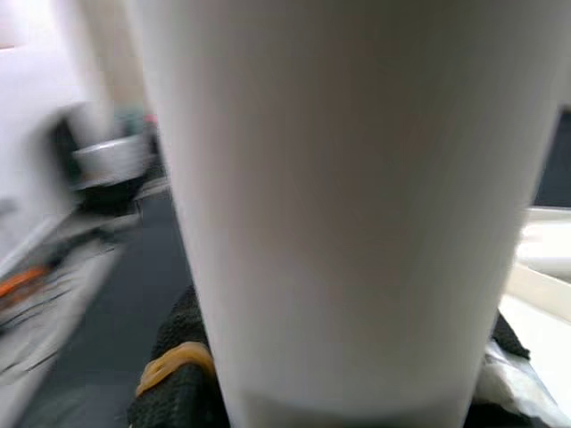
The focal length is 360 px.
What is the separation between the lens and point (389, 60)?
0.041 meters

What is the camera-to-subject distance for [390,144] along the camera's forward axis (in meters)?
0.043

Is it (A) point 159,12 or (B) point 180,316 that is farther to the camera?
(B) point 180,316

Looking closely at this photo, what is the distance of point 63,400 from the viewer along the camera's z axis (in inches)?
10.68

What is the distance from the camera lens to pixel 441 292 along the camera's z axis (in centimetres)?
5.2

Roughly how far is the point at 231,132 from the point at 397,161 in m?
0.021

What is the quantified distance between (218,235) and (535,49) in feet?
0.149

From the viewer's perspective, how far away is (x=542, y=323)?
0.889 ft

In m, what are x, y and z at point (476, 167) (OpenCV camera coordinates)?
(0.023, -0.005, 0.045)

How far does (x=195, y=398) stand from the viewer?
6.3 centimetres

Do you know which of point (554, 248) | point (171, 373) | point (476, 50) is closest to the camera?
point (476, 50)

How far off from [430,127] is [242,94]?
2.2 centimetres

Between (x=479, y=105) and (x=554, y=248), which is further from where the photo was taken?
(x=554, y=248)

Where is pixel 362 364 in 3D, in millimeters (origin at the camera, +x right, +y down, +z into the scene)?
(12, 25, 58)

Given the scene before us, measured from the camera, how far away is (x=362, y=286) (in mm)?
51

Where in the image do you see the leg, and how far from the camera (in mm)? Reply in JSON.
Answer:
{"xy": [347, 204], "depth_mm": 46}

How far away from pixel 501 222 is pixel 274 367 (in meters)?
0.041

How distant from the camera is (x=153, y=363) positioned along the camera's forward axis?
6.7 centimetres
